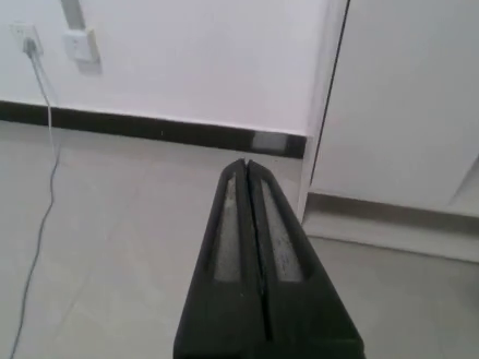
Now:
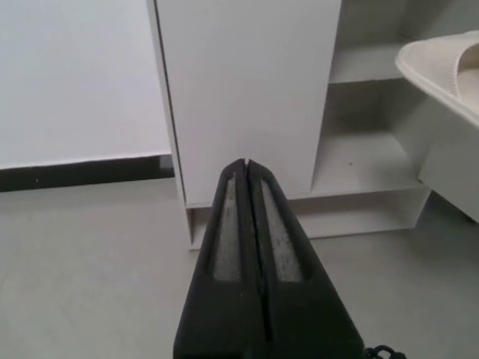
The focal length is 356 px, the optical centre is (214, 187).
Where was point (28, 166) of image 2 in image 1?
[160, 118]
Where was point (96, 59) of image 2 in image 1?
[250, 27]
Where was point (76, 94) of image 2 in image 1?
[222, 58]
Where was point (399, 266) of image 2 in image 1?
out of view
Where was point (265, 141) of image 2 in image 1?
[418, 143]
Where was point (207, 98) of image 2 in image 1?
[372, 87]
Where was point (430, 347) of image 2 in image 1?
out of view
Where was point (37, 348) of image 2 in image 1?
[144, 284]
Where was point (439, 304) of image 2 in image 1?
out of view
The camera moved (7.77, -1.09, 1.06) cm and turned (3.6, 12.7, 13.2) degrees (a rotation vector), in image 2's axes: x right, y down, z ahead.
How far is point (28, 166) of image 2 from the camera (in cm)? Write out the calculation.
Match in image 1: (160, 118)
Lens distortion: small
Corrected for the turn = (160, 118) rotated by (-3.6, -12.7, -13.2) degrees = (64, 161)
Disparity in x = 64 - 28 = 36 px
Pixels from centre = 64 - 214 = -150 px
Depth = (focal length * move right - pixels from centre * move ahead) / disparity = (356 * 7.77 - (-150) * 1.06) / 36 = (2766.12 - (-159)) / 36 = 2925.12 / 36 = 81.3 cm
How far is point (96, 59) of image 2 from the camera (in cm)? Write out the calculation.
Match in image 1: (250, 27)
Lens distortion: small
Corrected for the turn = (250, 27) rotated by (-3.6, -12.7, -13.2) degrees = (137, 56)
Disparity in x = 137 - 96 = 41 px
Pixels from centre = 137 - 214 = -77 px
Depth = (focal length * move right - pixels from centre * move ahead) / disparity = (356 * 7.77 - (-77) * 1.06) / 41 = (2766.12 - (-81.62)) / 41 = 2847.74 / 41 = 69.5 cm
